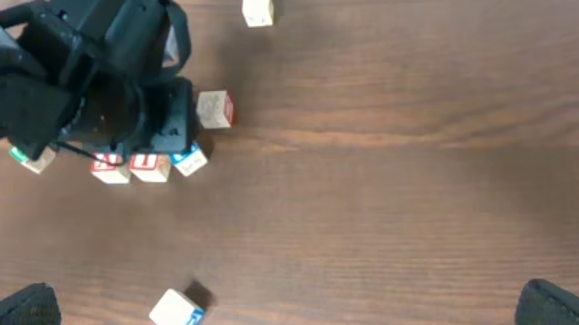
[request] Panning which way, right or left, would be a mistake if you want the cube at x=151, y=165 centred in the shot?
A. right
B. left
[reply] A
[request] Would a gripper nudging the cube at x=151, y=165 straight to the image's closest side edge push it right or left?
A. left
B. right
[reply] A
